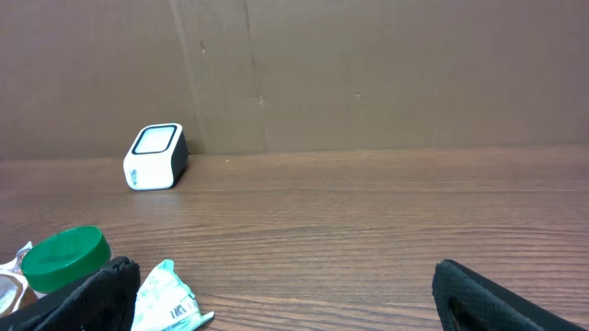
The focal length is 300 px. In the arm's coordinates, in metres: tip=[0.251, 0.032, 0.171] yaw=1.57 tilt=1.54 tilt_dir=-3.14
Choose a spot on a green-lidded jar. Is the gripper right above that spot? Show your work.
Green-lidded jar: pixel (72, 253)
Where the gripper would land: below the picture
Error right in the picture: about -0.215 m
Error up in the picture: about 0.137 m
Picture right, in the arm's axes = (cos(yaw), sin(yaw)) = (cos(1.57), sin(1.57)) = (0.001, 1.000)
Picture up, in the arm's axes = (-sin(yaw), cos(yaw)) = (-1.000, 0.001)
Move = error right * picture right + error up * picture up = -0.215 * (0.001, 1.000) + 0.137 * (-1.000, 0.001) = (-0.137, -0.215) m
New position = tip + move = (0.251, 0.032) + (-0.137, -0.215) = (0.114, -0.183) m
Length of the move = sqrt((-0.137)^2 + (-0.215)^2) = 0.255 m
Lined up (within 0.02 m)? 0.255 >= 0.02, so no
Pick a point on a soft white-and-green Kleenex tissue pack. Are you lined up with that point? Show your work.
Soft white-and-green Kleenex tissue pack: pixel (167, 306)
Where the gripper would land: below the picture
Error right in the picture: about -0.133 m
Error up in the picture: about 0.118 m
Picture right, in the arm's axes = (cos(yaw), sin(yaw)) = (cos(1.57), sin(1.57)) = (0.001, 1.000)
Picture up, in the arm's axes = (-sin(yaw), cos(yaw)) = (-1.000, 0.001)
Move = error right * picture right + error up * picture up = -0.133 * (0.001, 1.000) + 0.118 * (-1.000, 0.001) = (-0.118, -0.133) m
New position = tip + move = (0.251, 0.032) + (-0.118, -0.133) = (0.133, -0.101) m
Length of the move = sqrt((-0.118)^2 + (-0.133)^2) = 0.178 m
Lined up (within 0.02 m)? 0.178 >= 0.02, so no
